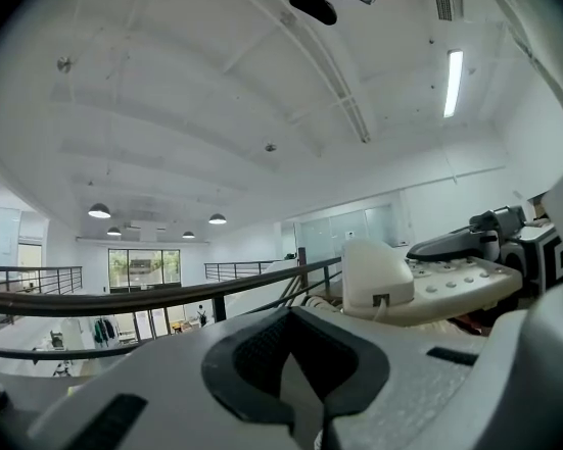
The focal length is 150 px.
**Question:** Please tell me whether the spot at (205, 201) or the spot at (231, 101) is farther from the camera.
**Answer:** the spot at (205, 201)

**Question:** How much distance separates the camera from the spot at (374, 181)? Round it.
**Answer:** 10 ft

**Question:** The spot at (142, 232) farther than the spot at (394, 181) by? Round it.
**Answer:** 7 ft

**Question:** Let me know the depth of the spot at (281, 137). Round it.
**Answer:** 11 ft

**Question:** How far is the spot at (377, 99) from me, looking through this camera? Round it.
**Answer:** 7 ft

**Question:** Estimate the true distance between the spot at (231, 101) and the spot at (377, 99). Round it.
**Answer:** 9 ft

